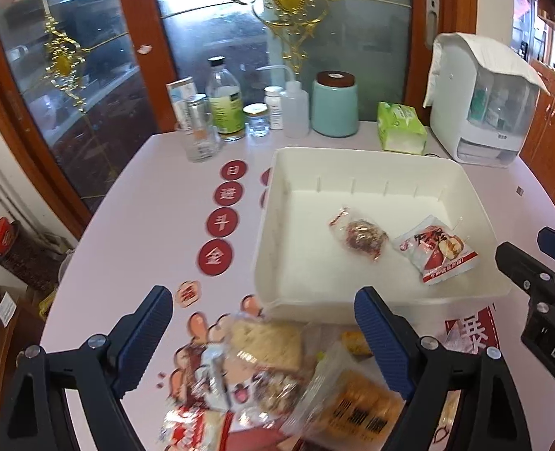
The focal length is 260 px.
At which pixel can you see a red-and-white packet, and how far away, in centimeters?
(438,253), 28.6 centimeters

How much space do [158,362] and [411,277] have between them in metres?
0.36

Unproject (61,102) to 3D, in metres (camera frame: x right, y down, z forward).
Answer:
(-0.747, -0.433, 0.567)

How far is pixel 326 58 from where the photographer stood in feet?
1.68

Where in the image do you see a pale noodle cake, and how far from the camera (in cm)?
[266,338], 25.9 cm

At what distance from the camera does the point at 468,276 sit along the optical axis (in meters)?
0.30

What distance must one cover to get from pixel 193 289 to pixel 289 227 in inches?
6.69

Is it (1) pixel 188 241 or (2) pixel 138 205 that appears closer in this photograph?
(1) pixel 188 241

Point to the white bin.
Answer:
(382, 181)

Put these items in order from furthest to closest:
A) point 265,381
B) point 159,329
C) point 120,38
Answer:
point 120,38
point 265,381
point 159,329

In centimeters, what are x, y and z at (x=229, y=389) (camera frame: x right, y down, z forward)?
(-5.2, 19.0, 24.7)

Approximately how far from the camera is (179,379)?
0.25 meters

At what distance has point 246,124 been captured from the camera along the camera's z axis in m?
0.57

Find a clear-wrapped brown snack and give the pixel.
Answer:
(361, 234)

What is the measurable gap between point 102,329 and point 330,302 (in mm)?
328

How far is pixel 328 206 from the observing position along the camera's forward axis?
0.41 metres

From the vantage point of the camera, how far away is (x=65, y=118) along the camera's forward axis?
2.040 feet

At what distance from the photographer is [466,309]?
232 mm

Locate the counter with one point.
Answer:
(146, 230)

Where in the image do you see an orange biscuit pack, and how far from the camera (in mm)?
[357,404], 176 mm

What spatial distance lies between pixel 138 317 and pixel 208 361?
0.696ft

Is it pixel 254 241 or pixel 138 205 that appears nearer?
pixel 254 241

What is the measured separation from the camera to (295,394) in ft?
0.71
